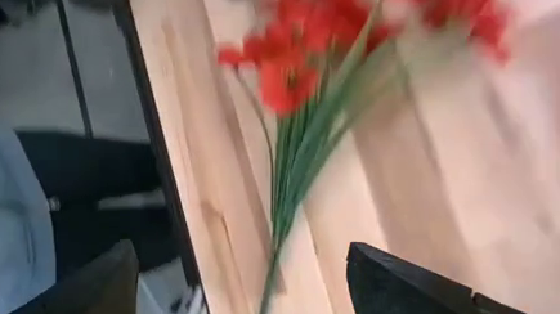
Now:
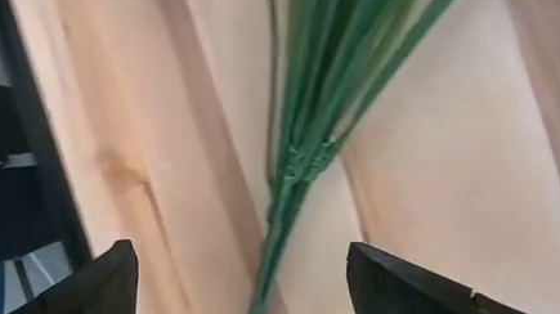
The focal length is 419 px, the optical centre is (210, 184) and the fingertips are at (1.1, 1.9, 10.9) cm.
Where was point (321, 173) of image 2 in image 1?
[295, 216]
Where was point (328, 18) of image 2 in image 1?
[291, 143]
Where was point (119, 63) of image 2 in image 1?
[212, 159]
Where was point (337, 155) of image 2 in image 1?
[302, 208]
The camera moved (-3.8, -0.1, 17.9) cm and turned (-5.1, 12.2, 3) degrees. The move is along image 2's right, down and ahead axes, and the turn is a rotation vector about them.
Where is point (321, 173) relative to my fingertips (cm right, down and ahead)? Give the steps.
Match in image 1: (295, 216)
Lens distortion: small
Without the rotation = (295, 216) rotated by (5.1, -12.2, -3) degrees = (205, 176)
Shift in x = 205 - 321 = -116 px
Pixels from centre = 205 - 210 = -5 px
Depth = (focal length × move right - pixels from centre × move ahead) / shift = (419 × (-3.8) - (-5) × 17.9) / (-116) = (-1592.2 - (-89.5)) / (-116) = -1502.7 / (-116) = 13.0 cm
Right of the camera = (x - centre x) × depth / focal length = (321 - 210) × 13.0 / 419 = 3.4 cm
Down from the camera = (y - centre y) × depth / focal length = (173 - 184) × 13.0 / 419 = -0.3 cm
From the fingertips = (right, down, depth) - fingertips = (3.4, -0.3, 13.0) - (1.1, 1.9, 10.9) = (2.3, -2.2, 2.1) cm
Between the fingers? no
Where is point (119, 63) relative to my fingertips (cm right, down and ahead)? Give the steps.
Match in image 1: (212, 159)
Lens distortion: small
Without the rotation = (212, 159) rotated by (5.1, -12.2, -3) degrees = (119, 122)
Shift in y = 122 - 63 = 59 px
Pixels from centre = 122 - 184 = -62 px
Depth = (focal length × move down - pixels from centre × move ahead) / shift = (419 × (-0.1) - (-62) × 17.9) / 59 = (-41.9 - (-1109.8)) / 59 = 1067.9 / 59 = 18.1 cm
Right of the camera = (x - centre x) × depth / focal length = (119 - 210) × 18.1 / 419 = -3.9 cm
Down from the camera = (y - centre y) × depth / focal length = (63 - 184) × 18.1 / 419 = -5.2 cm
From the fingertips = (right, down, depth) - fingertips = (-3.9, -5.2, 18.1) - (1.1, 1.9, 10.9) = (-5.0, -7.1, 7.2) cm
Between the fingers? no
